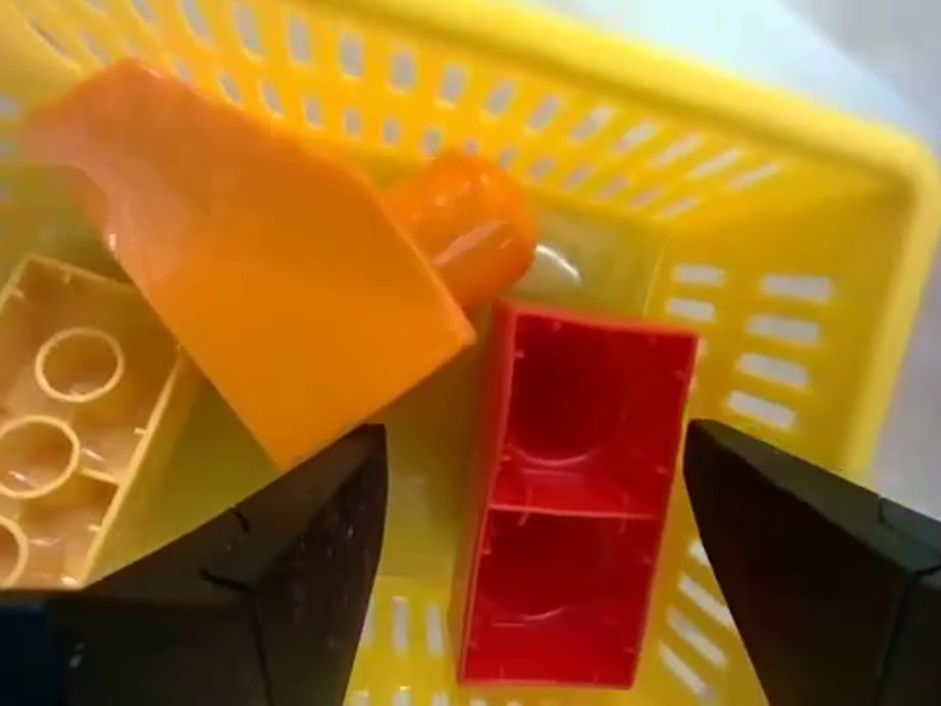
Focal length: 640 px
Operator: Estimate the physical length of the orange block @ 291,285 from the picture.
A: 11.2 centimeters
B: 6.2 centimeters
Robot: B
Operator: For my lab report, what is the width of the orange block @ 291,285?
Robot: 3.5 centimeters
Operator: What's the depth to the red block @ 587,379?
A: 11.3 centimeters
B: 18.9 centimeters
Robot: A
Operator: Based on this photo, what's the distance between the orange block @ 291,285 and the yellow basket @ 740,208?
A: 14.3 centimeters
B: 25.5 centimeters
C: 8.0 centimeters
Robot: C
